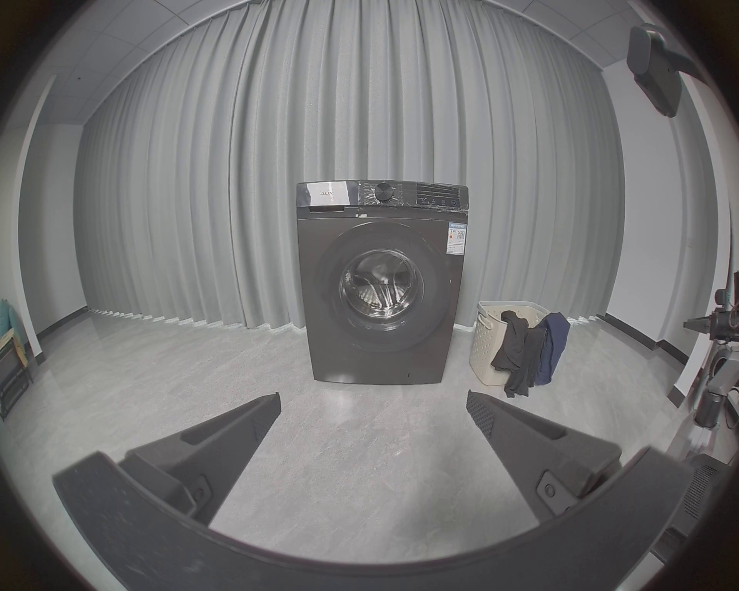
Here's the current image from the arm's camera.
measured distance pixel <336, 241> to the machine @ <381, 281>: 22 centimetres
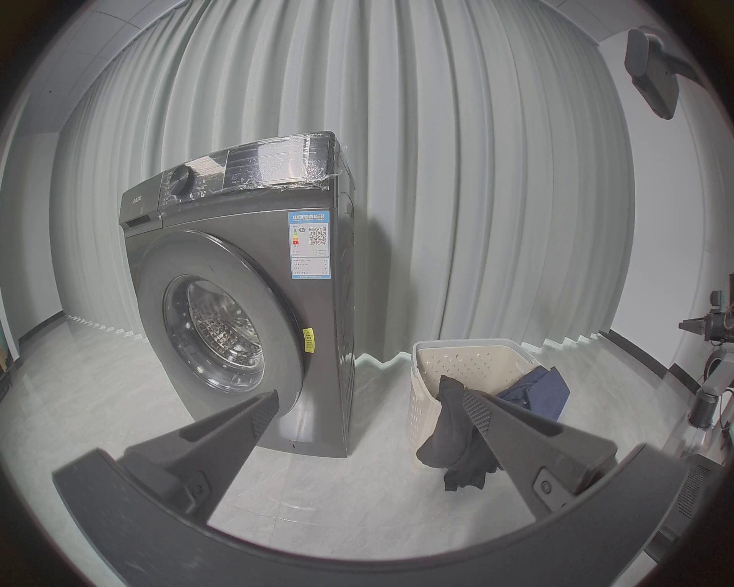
measured distance the small yellow tag @ <309, 340> to the label @ <309, 245>: 18 centimetres
